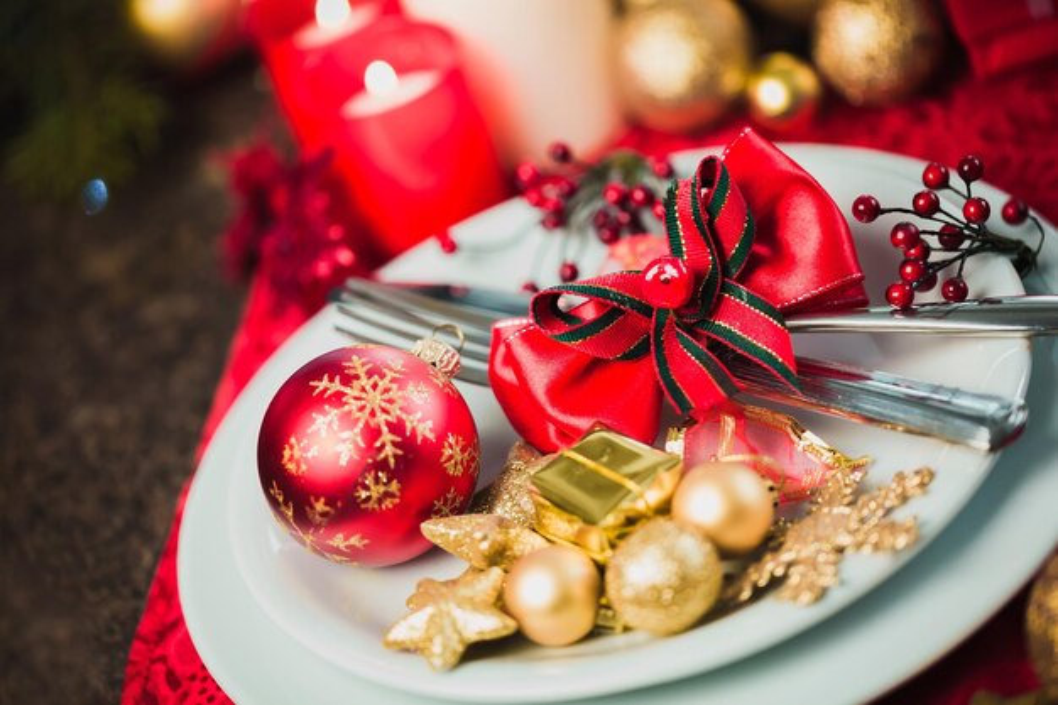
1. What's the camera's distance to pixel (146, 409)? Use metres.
0.649 metres or so.
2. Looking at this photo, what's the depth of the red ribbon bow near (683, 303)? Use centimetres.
Estimated at 44.5 centimetres.
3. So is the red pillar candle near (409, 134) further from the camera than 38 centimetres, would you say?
Yep
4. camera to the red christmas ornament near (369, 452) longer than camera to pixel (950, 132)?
Nope
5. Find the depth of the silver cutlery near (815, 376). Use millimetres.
The camera is 444 millimetres from the silver cutlery near (815, 376).
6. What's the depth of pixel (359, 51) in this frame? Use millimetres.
Roughly 644 millimetres.
